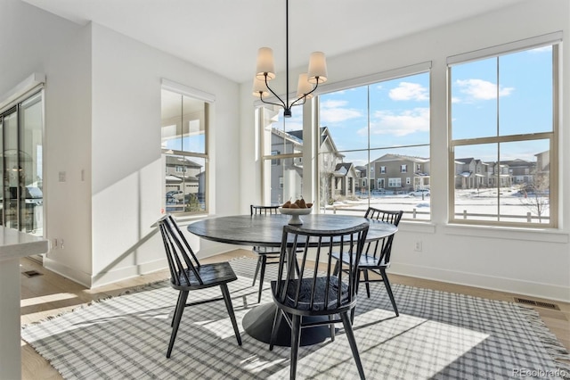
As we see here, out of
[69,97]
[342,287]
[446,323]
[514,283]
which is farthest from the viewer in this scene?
[69,97]

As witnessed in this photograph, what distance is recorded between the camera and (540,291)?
9.14ft

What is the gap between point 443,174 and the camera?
10.8 feet

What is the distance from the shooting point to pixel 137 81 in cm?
351

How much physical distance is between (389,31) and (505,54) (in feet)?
3.95

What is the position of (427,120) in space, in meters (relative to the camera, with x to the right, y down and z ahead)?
(1.69, -0.82, 3.42)

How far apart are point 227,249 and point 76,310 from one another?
2438mm

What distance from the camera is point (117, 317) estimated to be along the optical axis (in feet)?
7.90

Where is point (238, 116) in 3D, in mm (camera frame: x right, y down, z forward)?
(-813, -1278, 5023)

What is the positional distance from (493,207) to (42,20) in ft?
18.3

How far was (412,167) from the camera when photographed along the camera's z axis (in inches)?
140

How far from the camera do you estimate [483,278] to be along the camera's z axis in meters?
3.04

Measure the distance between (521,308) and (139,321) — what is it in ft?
10.7

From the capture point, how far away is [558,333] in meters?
2.12

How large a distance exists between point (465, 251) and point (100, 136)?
419cm

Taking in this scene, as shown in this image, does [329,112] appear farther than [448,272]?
Yes

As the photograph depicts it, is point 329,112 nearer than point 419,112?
No

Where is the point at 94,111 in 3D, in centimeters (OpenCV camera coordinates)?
(-206, -84, 313)

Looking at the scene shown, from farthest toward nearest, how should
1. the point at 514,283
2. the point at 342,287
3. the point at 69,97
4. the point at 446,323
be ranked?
the point at 69,97, the point at 514,283, the point at 446,323, the point at 342,287

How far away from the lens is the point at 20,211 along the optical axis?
4.75m

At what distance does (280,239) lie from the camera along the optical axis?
1.74 meters

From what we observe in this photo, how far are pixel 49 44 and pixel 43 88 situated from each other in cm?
60

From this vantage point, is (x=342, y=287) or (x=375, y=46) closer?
(x=342, y=287)
